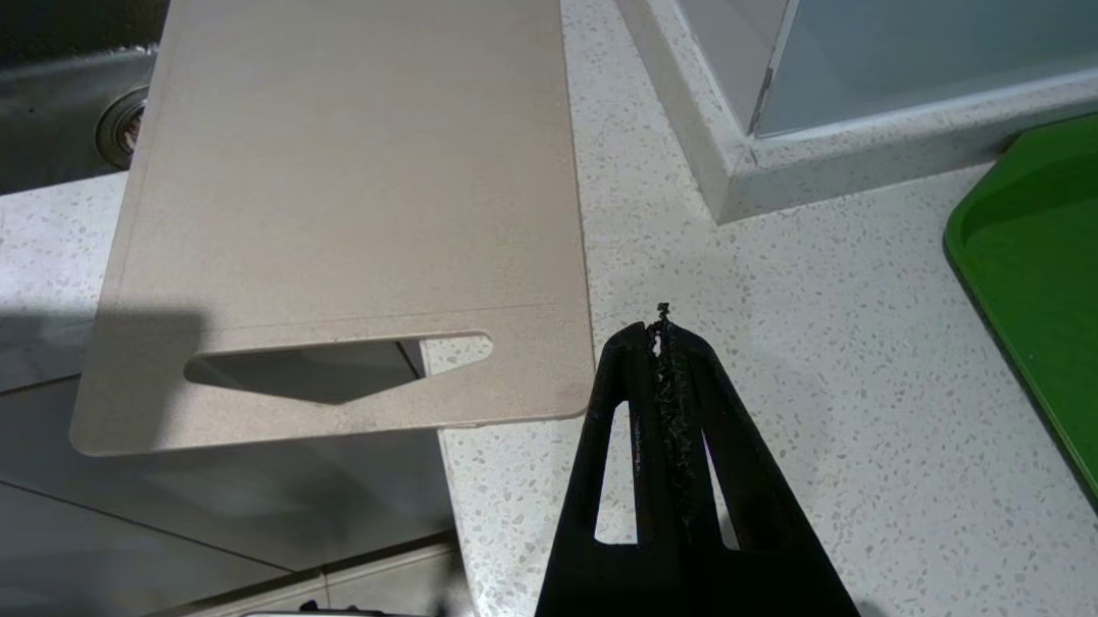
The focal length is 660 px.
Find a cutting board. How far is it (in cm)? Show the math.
Pixel: (346, 203)
Edges: (116, 230), (577, 191)
Apparent size = √((577 - 116)² + (230 - 191)²) = 463 px
Actual size ≈ 24.1 cm
Distance = focal length · actual size / apparent size = 660 · 24.1 / 463 = 34.4 cm
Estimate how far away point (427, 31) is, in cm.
40.5
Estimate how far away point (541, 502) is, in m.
0.298
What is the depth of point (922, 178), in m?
0.378
